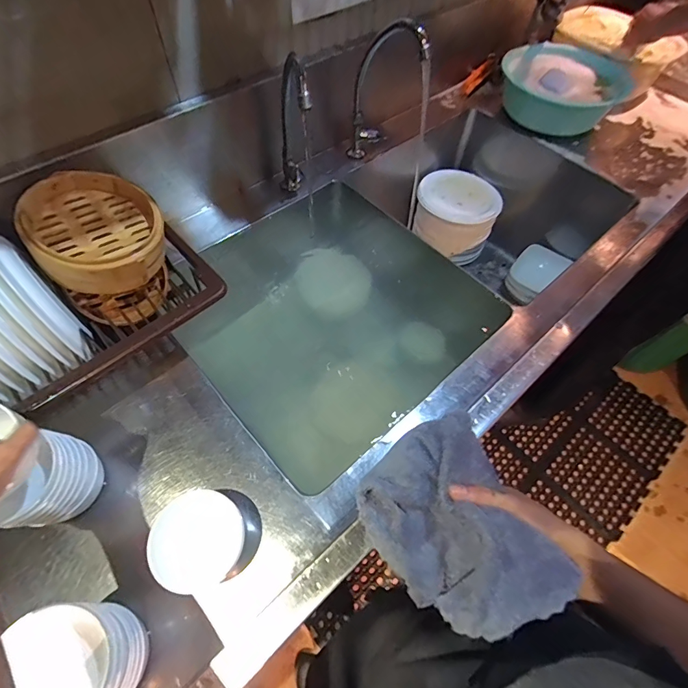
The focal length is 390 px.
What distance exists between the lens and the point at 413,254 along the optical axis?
0.868 meters

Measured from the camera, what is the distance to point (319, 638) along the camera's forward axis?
3.652ft

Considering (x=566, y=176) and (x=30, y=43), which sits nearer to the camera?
(x=30, y=43)

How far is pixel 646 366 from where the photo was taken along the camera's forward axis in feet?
4.993

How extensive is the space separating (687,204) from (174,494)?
1208 millimetres

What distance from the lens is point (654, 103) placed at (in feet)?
3.722

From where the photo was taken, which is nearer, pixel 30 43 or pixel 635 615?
pixel 635 615

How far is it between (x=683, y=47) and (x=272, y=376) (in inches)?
54.74

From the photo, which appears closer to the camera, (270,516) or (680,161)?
(270,516)

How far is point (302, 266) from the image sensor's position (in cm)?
85.0

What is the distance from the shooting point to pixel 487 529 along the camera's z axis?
12.19 inches

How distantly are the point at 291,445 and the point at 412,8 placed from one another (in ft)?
3.415

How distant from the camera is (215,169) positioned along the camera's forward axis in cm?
80.4

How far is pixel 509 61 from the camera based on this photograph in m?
1.032

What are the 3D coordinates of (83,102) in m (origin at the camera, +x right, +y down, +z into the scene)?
(-0.396, -0.366, 0.599)

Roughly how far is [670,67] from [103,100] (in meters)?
1.477

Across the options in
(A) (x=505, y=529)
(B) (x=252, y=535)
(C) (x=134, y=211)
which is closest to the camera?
(A) (x=505, y=529)

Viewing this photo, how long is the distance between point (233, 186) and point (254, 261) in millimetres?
181

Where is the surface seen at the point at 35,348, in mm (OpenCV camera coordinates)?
(-384, 5, 491)

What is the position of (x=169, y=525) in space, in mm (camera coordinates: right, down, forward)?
(-205, 213, 464)

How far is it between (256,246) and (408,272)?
1.118ft

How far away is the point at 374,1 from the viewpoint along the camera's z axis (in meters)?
0.835

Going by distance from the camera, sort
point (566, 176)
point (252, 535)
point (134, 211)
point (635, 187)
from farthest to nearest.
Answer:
point (566, 176), point (635, 187), point (134, 211), point (252, 535)
